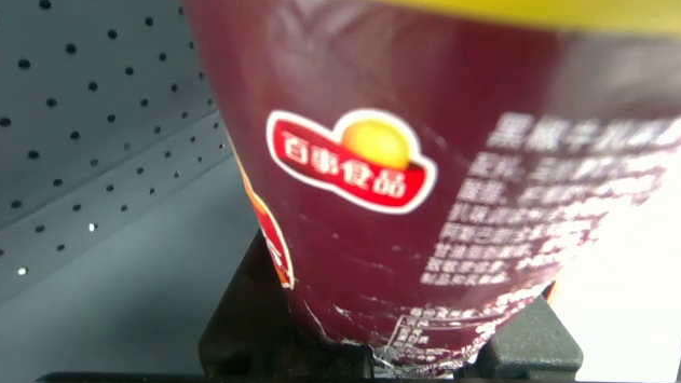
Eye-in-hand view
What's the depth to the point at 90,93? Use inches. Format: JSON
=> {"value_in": 8.3}
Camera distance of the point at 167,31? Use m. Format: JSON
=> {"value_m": 0.231}
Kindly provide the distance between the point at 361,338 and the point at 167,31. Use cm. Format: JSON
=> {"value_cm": 24.3}
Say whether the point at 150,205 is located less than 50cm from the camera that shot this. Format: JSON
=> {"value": true}
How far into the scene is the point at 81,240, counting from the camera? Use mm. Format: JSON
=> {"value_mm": 249}
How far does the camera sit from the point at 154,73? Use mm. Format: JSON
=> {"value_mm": 237}
